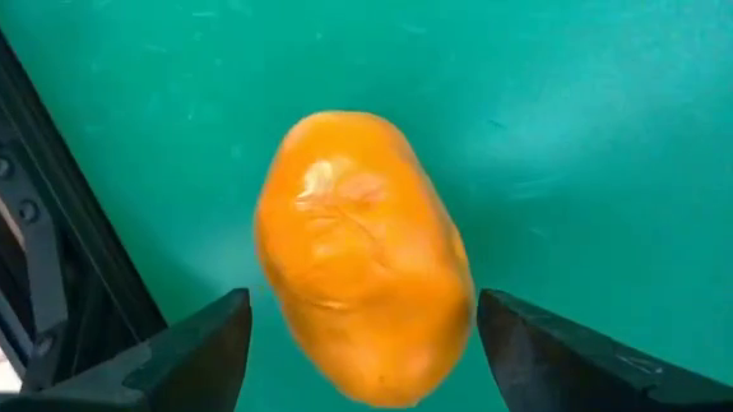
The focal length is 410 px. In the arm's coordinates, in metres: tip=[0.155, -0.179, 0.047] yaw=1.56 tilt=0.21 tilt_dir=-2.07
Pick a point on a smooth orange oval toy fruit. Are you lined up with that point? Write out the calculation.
Smooth orange oval toy fruit: pixel (361, 255)
Spot straight below the gripper: (367, 301)
Gap right in the picture ≈ -0.002 m
Gap up in the picture ≈ 0.013 m
Picture right, in the arm's axes = (cos(yaw), sin(yaw)) = (cos(1.56), sin(1.56)) = (0.011, 1.000)
Picture up, in the arm's axes = (-sin(yaw), cos(yaw)) = (-1.000, 0.011)
Move = gap right * picture right + gap up * picture up = -0.002 * (0.011, 1.000) + 0.013 * (-1.000, 0.011) = (-0.013, -0.002) m
New position = tip + move = (0.155, -0.179) + (-0.013, -0.002) = (0.142, -0.181) m
Distance to move = sqrt((-0.013)^2 + (-0.002)^2) = 0.013 m
Lined up (within 0.02 m)? 0.013 < 0.02, so yes
